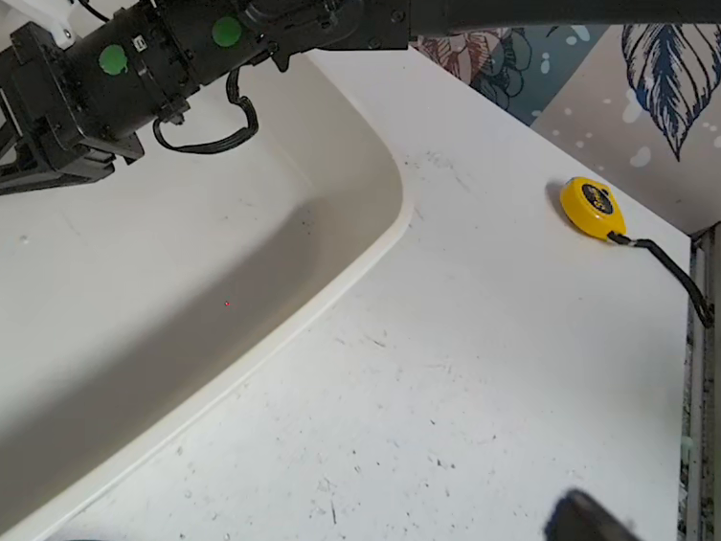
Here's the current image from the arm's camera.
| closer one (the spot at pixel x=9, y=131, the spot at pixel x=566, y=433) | the spot at pixel x=9, y=131 |
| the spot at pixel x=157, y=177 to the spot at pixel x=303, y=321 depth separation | 11.8 centimeters |
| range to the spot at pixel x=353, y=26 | 28.5 centimeters |
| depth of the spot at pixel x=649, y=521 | 51.9 centimeters |
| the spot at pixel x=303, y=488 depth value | 40.4 centimeters |
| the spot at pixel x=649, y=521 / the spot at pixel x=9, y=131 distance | 48.3 centimeters |
